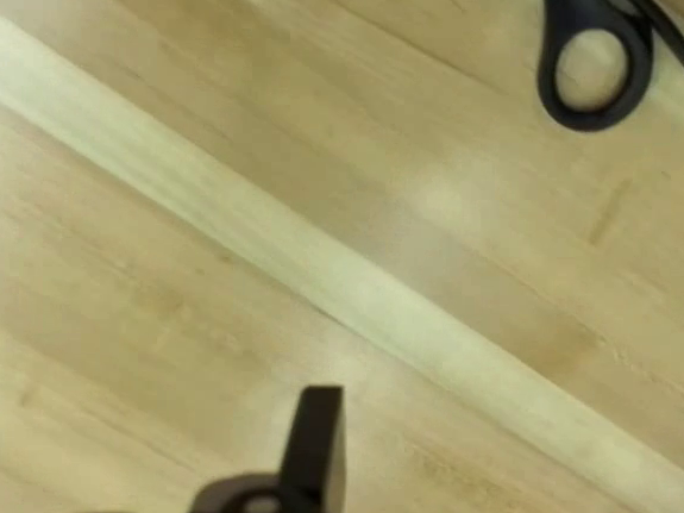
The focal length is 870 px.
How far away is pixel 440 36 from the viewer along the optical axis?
30.0cm

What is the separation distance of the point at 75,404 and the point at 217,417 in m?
0.06

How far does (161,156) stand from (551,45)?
5.58 inches

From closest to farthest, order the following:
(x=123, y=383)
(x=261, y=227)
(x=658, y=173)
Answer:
(x=658, y=173)
(x=261, y=227)
(x=123, y=383)

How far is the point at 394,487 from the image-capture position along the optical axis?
0.35 m

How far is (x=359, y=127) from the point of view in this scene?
0.31 meters

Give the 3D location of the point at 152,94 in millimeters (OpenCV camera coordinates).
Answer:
(-65, -56, 317)

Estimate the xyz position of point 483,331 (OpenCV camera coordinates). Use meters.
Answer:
(0.054, 0.029, 0.330)

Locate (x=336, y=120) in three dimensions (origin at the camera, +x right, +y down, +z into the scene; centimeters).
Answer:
(-0.1, -4.7, 31.3)

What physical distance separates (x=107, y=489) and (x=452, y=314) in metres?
0.16

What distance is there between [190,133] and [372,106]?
0.214 feet

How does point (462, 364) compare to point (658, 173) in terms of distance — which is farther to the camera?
point (462, 364)

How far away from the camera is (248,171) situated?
1.055 feet

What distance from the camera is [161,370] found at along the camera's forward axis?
1.145 ft

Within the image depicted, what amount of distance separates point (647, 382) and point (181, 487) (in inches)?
7.66

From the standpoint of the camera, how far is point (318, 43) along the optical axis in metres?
0.31

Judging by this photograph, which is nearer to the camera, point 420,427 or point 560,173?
point 560,173

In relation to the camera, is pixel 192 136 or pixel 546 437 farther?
pixel 546 437

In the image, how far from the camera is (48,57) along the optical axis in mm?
317

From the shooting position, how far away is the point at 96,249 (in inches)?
13.25

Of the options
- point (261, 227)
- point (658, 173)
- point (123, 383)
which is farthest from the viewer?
point (123, 383)

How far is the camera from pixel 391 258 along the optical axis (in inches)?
12.82

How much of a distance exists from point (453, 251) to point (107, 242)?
0.13 meters
